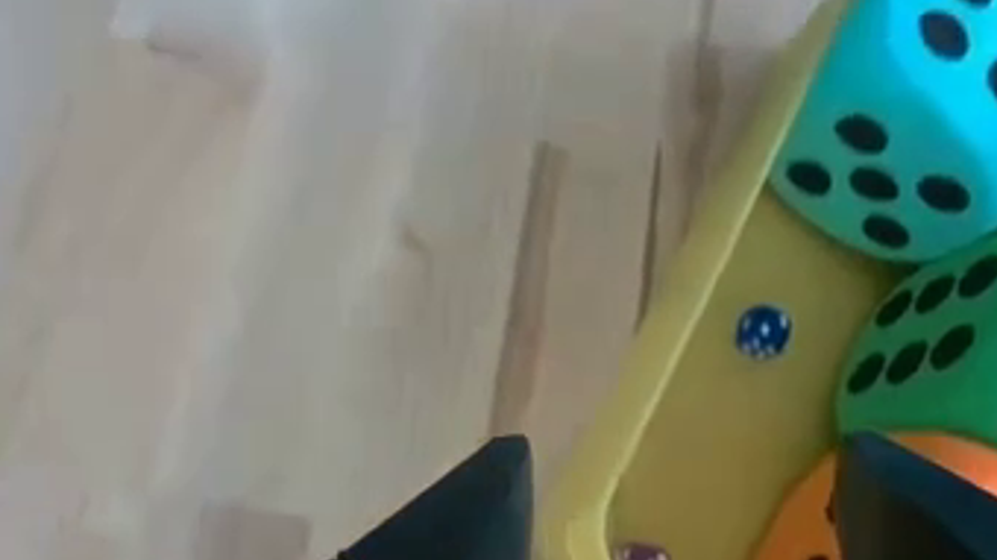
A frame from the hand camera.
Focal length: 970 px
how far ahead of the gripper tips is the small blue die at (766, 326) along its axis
Approx. 0.215 meters.
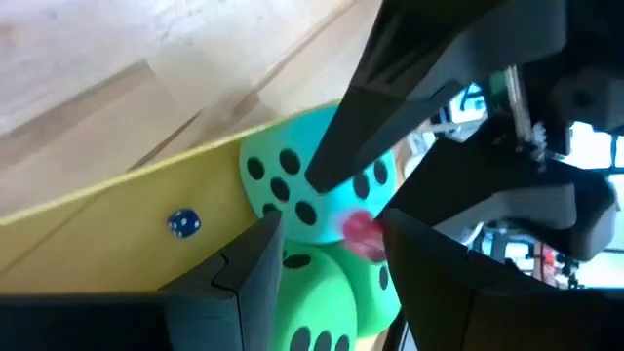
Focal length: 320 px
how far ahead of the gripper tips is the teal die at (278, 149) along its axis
Approx. 0.091 meters.
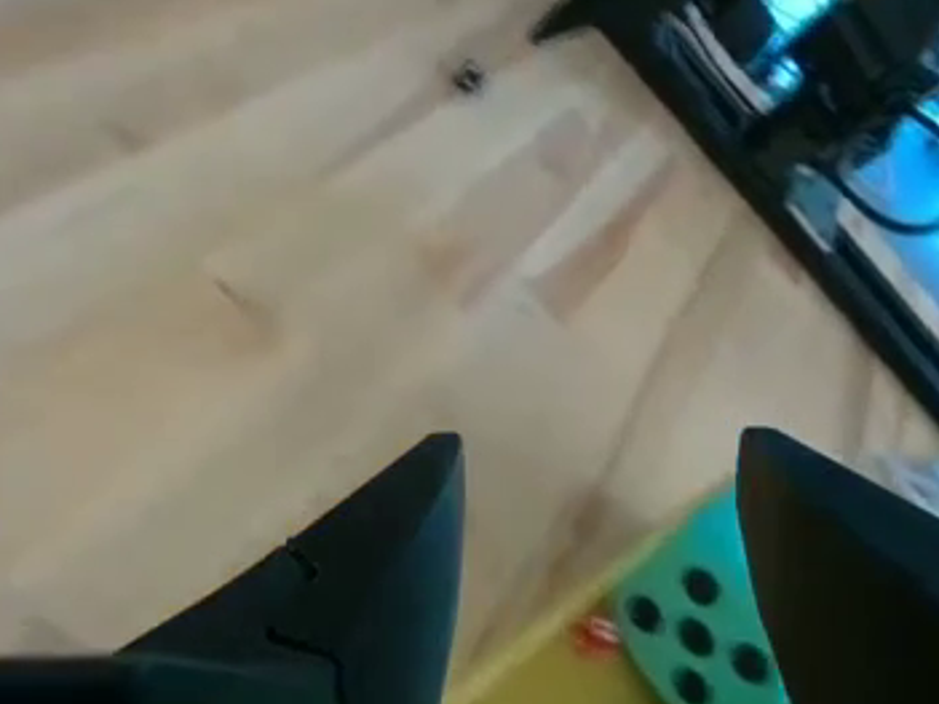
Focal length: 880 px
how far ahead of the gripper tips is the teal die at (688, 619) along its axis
Approx. 0.182 meters.
